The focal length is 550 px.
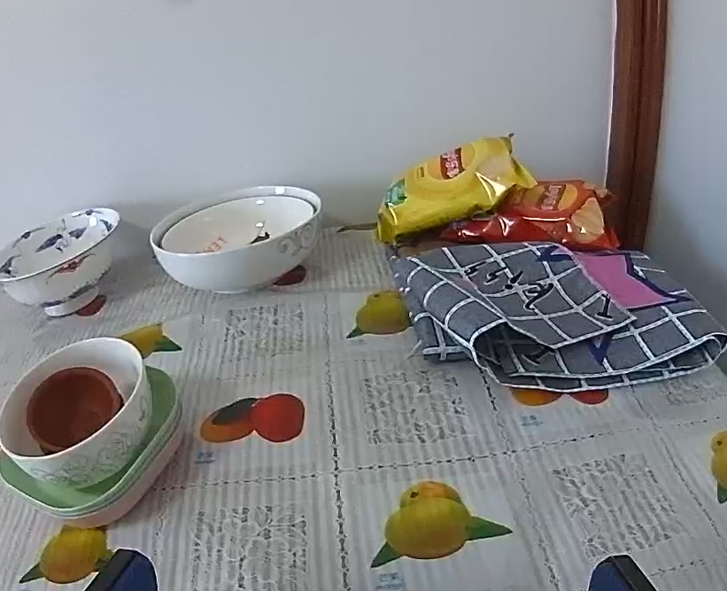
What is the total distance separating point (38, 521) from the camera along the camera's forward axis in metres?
0.331

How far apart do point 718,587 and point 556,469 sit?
14.1cm

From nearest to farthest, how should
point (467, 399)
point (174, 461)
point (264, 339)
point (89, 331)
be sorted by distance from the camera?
point (174, 461), point (467, 399), point (264, 339), point (89, 331)

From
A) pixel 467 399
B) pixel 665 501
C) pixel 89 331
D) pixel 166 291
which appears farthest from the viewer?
pixel 166 291

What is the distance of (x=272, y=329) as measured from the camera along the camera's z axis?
0.517 m

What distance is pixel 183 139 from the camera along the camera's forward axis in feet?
2.188

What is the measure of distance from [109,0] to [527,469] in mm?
694

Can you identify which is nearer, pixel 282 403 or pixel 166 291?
pixel 282 403

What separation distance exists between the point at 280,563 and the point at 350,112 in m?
0.554

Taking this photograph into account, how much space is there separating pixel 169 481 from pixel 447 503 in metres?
0.198

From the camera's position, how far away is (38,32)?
1.846 feet

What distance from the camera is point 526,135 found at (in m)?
0.718

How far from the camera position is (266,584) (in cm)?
28.2

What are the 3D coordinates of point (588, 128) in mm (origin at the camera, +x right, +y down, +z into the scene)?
(316, -253, 717)

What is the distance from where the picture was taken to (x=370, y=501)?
0.335m

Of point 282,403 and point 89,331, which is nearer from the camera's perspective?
point 282,403

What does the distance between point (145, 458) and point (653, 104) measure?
724mm

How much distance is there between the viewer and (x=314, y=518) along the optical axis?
1.071 ft

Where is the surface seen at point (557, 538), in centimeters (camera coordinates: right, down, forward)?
(12.1, 14.5, 29.6)

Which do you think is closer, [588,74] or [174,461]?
[174,461]

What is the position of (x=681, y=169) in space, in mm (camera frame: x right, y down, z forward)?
(412, -186, 623)

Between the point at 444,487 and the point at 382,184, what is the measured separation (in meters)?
0.477

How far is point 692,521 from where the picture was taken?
11.46 inches
